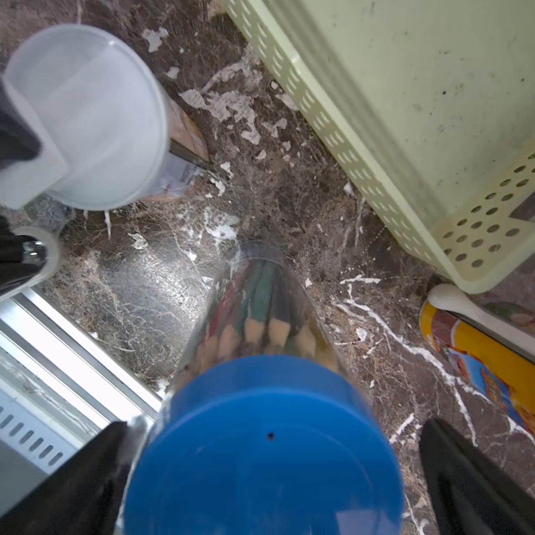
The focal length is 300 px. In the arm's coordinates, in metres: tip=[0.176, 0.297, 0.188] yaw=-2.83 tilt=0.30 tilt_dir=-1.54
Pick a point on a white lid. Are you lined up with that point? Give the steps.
White lid: pixel (93, 92)
Spot straight below the gripper: (257, 291)
Gap right in the picture ≈ -0.070 m
Gap up in the picture ≈ 0.110 m
Picture right, in the arm's axes = (cos(yaw), sin(yaw)) = (cos(-2.83), sin(-2.83)) = (-0.952, -0.307)
Picture up, in the arm's axes = (-sin(yaw), cos(yaw)) = (0.307, -0.952)
Move = gap right * picture right + gap up * picture up = -0.070 * (-0.952, -0.307) + 0.110 * (0.307, -0.952) = (0.100, -0.083) m
New position = tip + move = (0.176, 0.297) + (0.100, -0.083) = (0.276, 0.214) m
Distance to move = sqrt(0.100^2 + (-0.083)^2) = 0.130 m
Lined up (within 0.02 m)? 0.130 >= 0.02, so no
